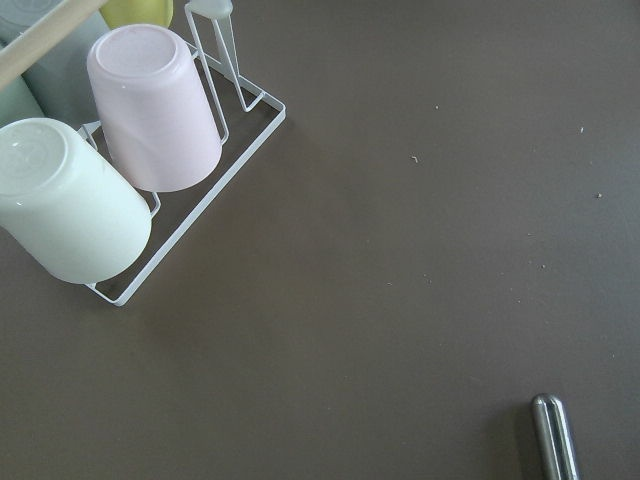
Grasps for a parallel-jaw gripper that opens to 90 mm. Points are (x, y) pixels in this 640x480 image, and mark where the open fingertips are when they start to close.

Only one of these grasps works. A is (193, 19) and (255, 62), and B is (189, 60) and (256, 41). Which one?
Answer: A

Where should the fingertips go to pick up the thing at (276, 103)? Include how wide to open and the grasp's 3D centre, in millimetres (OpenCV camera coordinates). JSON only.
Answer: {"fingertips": [[198, 35], [242, 59]], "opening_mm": 39, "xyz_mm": [-75, -147, 351]}

